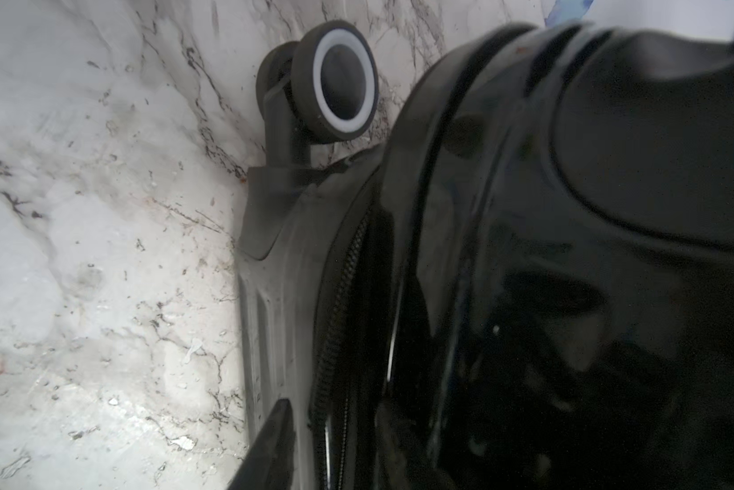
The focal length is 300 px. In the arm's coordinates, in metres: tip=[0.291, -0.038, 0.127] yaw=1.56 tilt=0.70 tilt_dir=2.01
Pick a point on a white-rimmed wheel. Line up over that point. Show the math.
White-rimmed wheel: at (328, 77)
Where the gripper would land: (329, 409)
Gap right in the picture ≈ 0.042 m
Gap up in the picture ≈ 0.111 m
Picture right, in the arm's axes = (cos(yaw), sin(yaw)) = (cos(1.56), sin(1.56)) = (0.011, 1.000)
Picture up, in the arm's axes = (-sin(yaw), cos(yaw)) = (-1.000, 0.011)
Move = gap right · picture right + gap up · picture up = 0.042 · (0.011, 1.000) + 0.111 · (-1.000, 0.011) = (-0.111, 0.043) m
New position = tip + move = (0.291, -0.038) + (-0.111, 0.043) = (0.180, 0.005) m
Distance to move = √((-0.111)² + 0.043²) = 0.119 m
Lined up already (within 0.02 m)? 0.119 ≥ 0.02, so no
